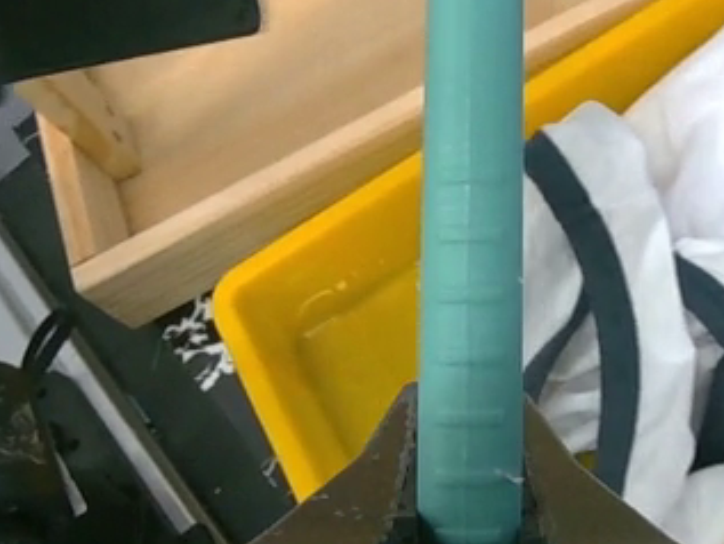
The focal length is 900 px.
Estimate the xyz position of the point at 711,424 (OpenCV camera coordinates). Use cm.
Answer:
(13.3, 5.8, 32.6)

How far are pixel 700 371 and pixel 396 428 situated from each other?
24.5cm

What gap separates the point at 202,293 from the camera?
510 millimetres

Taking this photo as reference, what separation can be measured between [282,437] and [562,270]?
138mm

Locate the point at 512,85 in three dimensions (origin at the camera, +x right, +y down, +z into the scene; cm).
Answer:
(1.6, -1.9, 9.3)

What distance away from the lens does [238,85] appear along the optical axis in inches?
22.14

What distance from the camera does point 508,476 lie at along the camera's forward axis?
87 millimetres

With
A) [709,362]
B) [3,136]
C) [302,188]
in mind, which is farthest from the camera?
[3,136]

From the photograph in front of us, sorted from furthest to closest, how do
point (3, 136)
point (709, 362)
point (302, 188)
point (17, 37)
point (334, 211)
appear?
1. point (3, 136)
2. point (302, 188)
3. point (334, 211)
4. point (709, 362)
5. point (17, 37)

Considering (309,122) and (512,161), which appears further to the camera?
(309,122)

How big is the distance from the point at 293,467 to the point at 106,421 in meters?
0.158

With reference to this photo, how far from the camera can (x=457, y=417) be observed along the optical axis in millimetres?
87

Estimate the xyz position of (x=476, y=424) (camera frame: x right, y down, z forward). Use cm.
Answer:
(1.1, 1.5, 8.6)

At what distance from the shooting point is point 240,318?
42.0 cm

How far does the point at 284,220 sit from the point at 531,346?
0.162 meters

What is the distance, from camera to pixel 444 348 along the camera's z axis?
0.088 meters

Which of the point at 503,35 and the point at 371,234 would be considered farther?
the point at 371,234

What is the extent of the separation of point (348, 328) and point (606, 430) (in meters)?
0.168

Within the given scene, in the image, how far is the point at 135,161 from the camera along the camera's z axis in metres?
0.553

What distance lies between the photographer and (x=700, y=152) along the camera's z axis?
1.241ft

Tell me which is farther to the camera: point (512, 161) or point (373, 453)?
point (373, 453)

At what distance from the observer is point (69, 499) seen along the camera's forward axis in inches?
14.27

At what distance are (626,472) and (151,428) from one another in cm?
26.9
